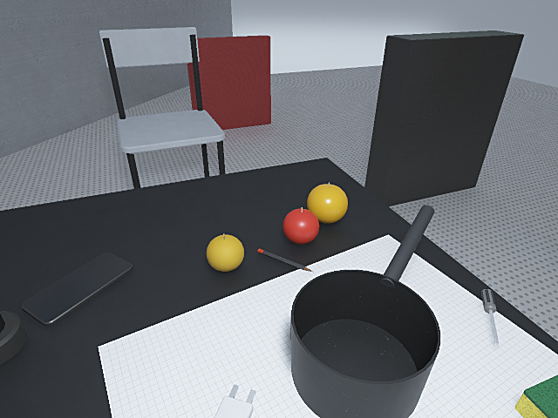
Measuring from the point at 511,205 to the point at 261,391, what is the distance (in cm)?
205.8

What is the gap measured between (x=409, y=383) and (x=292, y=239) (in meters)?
0.357

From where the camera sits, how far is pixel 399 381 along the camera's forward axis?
1.203ft

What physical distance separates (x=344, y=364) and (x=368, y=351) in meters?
0.040

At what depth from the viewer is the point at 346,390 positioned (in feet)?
1.246

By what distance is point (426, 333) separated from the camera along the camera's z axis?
45.4 cm

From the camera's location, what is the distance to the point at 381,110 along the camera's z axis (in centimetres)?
184.4

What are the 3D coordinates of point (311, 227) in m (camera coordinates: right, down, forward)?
(0.060, 0.034, 0.682)

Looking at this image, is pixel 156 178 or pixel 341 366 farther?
pixel 156 178

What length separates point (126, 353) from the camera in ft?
1.647

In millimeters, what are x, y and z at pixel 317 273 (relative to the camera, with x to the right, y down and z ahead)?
(67, 110, 644)

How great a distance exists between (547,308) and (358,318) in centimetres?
125.1

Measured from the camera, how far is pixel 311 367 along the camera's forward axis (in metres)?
0.398

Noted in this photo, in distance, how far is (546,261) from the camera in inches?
64.46

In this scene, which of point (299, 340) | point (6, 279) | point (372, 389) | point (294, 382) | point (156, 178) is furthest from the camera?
point (156, 178)

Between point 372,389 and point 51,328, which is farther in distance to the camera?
point 51,328

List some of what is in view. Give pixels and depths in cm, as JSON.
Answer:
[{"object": "pot", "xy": [364, 339], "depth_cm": 52.1}, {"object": "pencil", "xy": [283, 260], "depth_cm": 66.3}, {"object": "screwdriver", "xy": [490, 310], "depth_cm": 55.9}]

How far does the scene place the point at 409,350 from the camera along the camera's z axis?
50.1 cm
